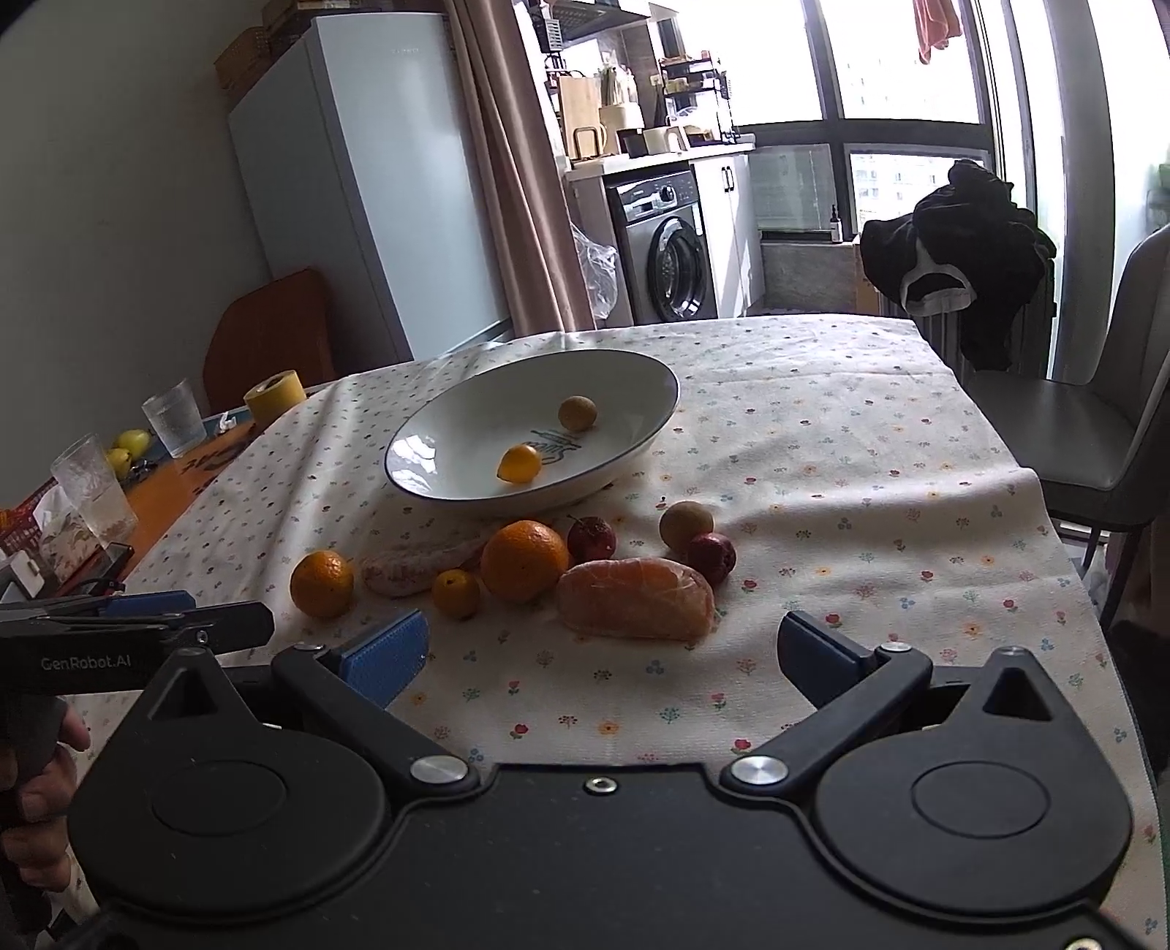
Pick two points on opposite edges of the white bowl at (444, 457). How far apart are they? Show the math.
True size ~ 19.3 cm
Edges: (390, 478), (678, 391)
Size in pixels = sqrt((678 - 390)**2 + (478 - 391)**2) = 301 px
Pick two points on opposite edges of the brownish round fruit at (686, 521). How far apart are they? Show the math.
True size ~ 2.6 cm
Edges: (663, 539), (704, 508)
Size in pixels = sqrt((704 - 663)**2 + (539 - 508)**2) = 51 px
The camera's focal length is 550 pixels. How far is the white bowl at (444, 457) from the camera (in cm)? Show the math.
Depth = focal length * true size / size in pixels = 550 * 19.3 / 301 = 35.3 cm
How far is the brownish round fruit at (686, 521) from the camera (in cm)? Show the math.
Depth = focal length * true size / size in pixels = 550 * 2.6 / 51 = 28.0 cm
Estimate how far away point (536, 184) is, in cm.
121.8
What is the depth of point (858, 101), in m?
1.898
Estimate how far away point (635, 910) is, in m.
0.037
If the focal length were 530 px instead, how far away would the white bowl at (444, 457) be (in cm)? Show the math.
Depth = focal length * true size / size in pixels = 530 * 19.3 / 301 = 34.0 cm
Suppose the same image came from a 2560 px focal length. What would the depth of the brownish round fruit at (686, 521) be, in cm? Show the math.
Depth = focal length * true size / size in pixels = 2560 * 2.6 / 51 = 130.5 cm
